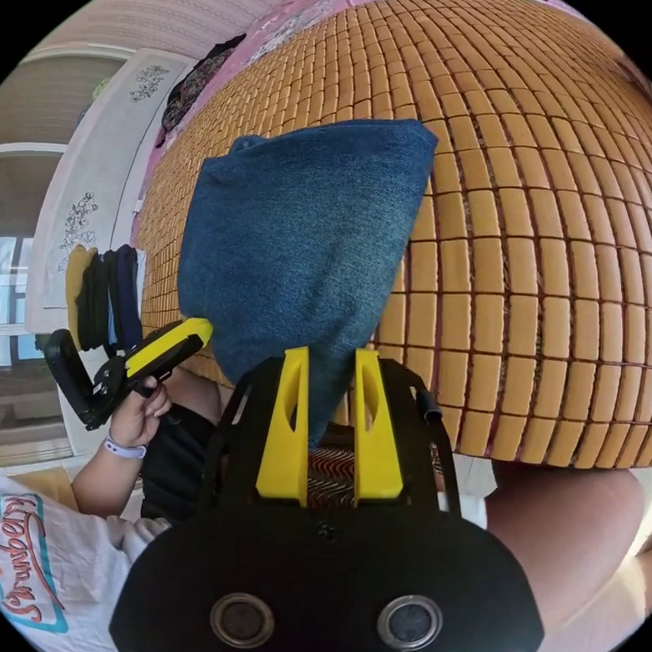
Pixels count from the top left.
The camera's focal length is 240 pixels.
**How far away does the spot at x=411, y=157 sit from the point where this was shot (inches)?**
4.8

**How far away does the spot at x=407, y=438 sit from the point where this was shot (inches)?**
2.7

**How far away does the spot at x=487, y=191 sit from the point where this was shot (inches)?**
4.5

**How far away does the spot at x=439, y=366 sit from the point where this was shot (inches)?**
5.2

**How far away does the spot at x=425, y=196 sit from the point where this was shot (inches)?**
5.5

